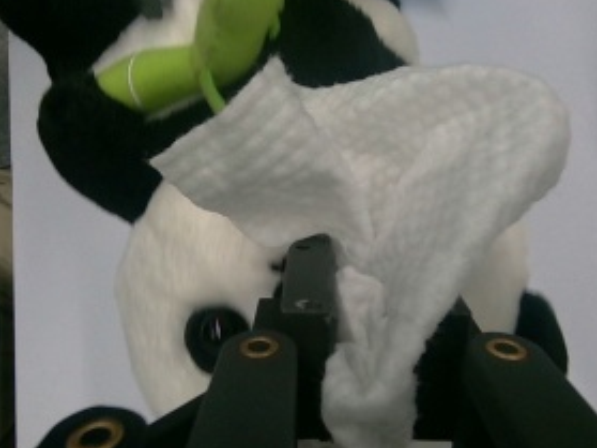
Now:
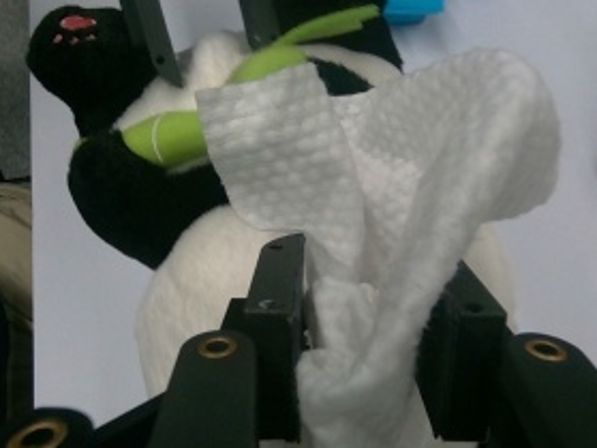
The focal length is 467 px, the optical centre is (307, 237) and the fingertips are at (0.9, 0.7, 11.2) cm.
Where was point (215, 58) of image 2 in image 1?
out of view
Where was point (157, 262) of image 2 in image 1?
[136, 214]
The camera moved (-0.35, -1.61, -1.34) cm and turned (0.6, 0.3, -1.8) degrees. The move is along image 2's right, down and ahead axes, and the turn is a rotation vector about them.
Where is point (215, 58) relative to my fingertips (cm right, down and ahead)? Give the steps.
Same point in image 1: out of view, so can't triangulate
Depth by eye ≈ 18.0 cm
Right of the camera = (x - centre x) * depth / focal length = (215 - 307) * 18.0 / 467 = -3.5 cm
Down from the camera = (y - centre y) * depth / focal length = (58 - 237) * 18.0 / 467 = -6.9 cm
From the fingertips = (right, down, depth) - fingertips = (-3.5, -6.9, 18.0) - (0.9, 0.7, 11.2) = (-4.4, -7.6, 6.8) cm
If I closed now, would that point be between the fingertips? no
